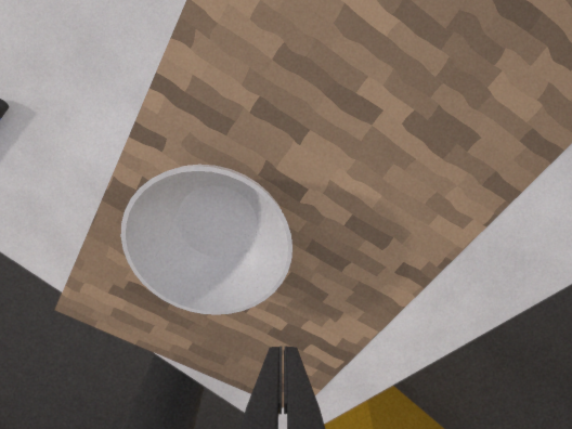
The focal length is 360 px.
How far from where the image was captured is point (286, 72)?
0.775ft

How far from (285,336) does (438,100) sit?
232 millimetres

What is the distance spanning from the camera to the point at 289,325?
0.326 metres

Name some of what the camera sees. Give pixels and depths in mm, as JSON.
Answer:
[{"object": "bowl", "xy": [207, 239], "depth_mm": 285}]

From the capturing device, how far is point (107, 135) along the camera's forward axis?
0.256 metres

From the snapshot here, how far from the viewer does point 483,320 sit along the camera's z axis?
0.322 meters

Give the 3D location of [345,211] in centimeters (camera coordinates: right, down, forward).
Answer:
(4.5, -0.2, 27.7)

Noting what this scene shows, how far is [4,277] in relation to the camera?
4.130 ft

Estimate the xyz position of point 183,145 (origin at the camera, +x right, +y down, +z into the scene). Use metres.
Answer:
(-0.072, -0.048, 0.257)

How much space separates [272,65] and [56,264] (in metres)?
0.239

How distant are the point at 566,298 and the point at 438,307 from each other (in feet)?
4.256

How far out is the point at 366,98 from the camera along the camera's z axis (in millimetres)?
242

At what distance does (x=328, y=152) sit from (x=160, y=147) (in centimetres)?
11.9

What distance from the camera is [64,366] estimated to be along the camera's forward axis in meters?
1.444

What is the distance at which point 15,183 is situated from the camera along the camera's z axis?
0.271m
